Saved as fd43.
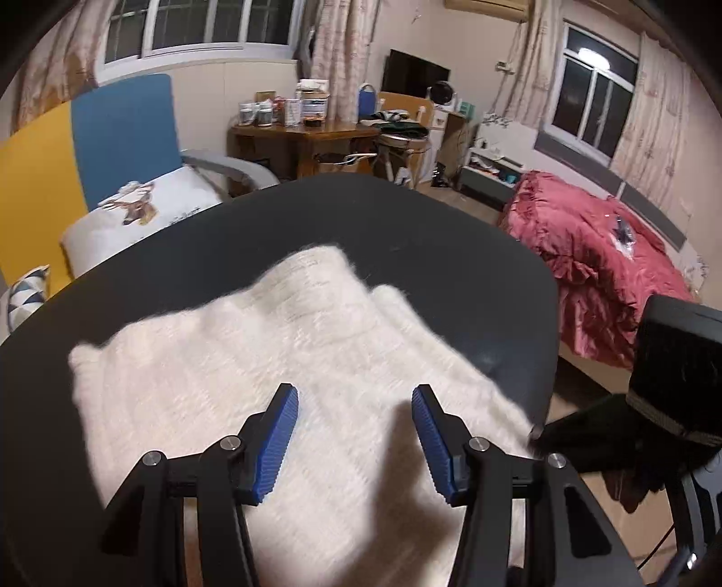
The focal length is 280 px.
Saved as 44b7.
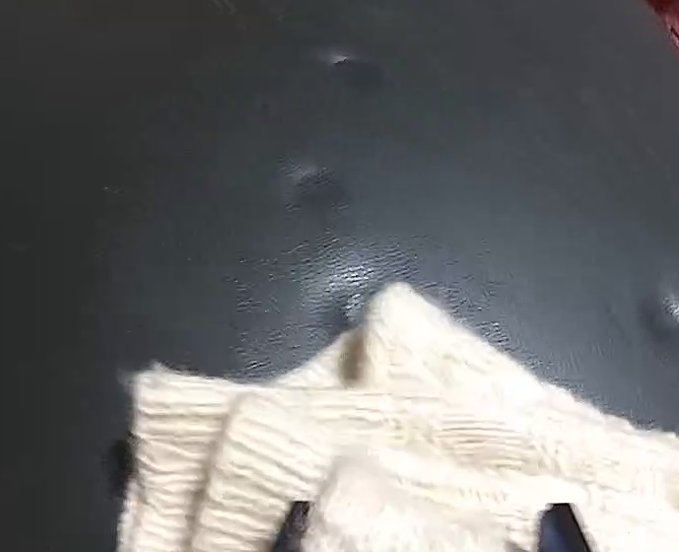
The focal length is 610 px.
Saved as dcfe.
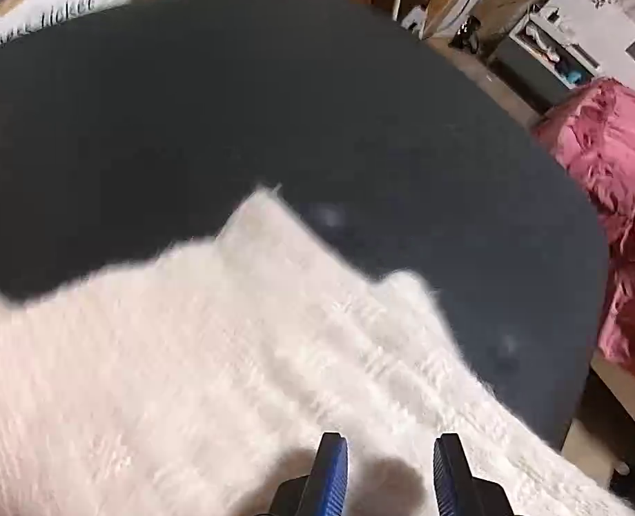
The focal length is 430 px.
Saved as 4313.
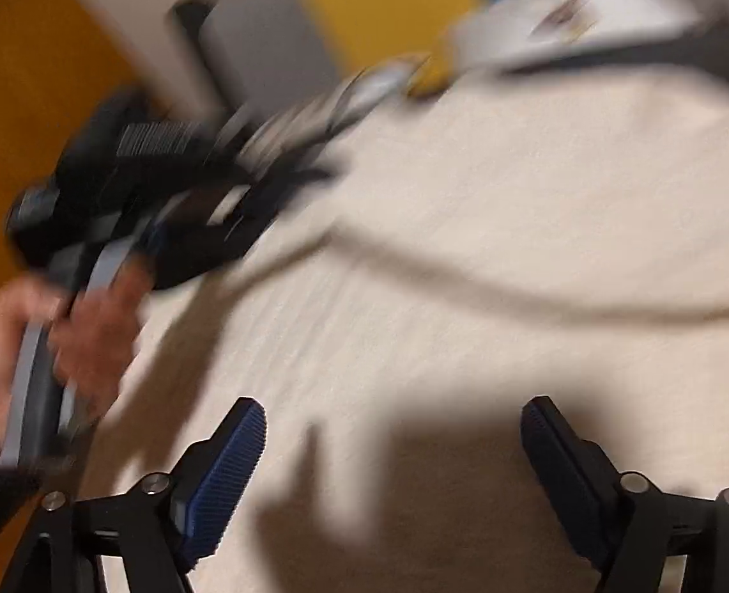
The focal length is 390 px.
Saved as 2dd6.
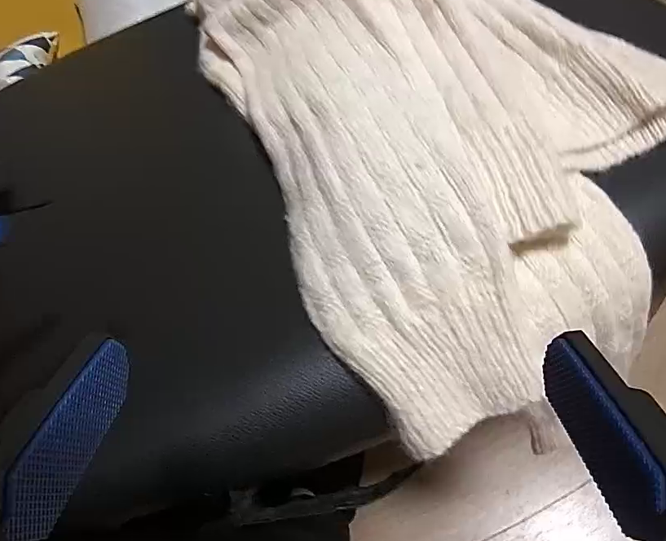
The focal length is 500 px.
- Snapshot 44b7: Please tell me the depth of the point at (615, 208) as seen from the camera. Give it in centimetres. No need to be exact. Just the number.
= 29
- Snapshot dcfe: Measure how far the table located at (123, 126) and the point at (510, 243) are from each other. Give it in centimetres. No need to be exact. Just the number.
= 30
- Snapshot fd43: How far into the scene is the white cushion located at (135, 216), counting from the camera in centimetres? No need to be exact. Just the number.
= 52
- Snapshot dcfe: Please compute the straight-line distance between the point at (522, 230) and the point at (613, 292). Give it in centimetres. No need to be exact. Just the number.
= 63
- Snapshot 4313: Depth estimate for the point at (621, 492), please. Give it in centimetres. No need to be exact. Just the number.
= 6
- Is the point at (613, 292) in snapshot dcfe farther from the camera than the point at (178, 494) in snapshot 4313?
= Yes
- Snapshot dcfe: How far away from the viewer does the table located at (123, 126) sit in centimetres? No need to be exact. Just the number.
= 25
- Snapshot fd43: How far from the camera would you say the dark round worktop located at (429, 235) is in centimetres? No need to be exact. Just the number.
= 42
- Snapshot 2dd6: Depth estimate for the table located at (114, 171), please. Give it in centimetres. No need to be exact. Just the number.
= 37
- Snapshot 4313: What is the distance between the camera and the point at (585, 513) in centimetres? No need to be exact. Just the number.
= 6
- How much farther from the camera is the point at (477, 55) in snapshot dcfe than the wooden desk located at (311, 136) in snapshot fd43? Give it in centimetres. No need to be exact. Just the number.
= 118
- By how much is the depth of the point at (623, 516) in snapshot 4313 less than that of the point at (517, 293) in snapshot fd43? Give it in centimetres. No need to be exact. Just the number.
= 30
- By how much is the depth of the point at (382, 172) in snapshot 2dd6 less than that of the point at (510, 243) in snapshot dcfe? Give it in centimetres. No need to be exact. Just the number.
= 6
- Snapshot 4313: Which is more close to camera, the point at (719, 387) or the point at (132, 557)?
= point at (132, 557)
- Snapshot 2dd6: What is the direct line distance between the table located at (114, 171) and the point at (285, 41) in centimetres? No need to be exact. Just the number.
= 17
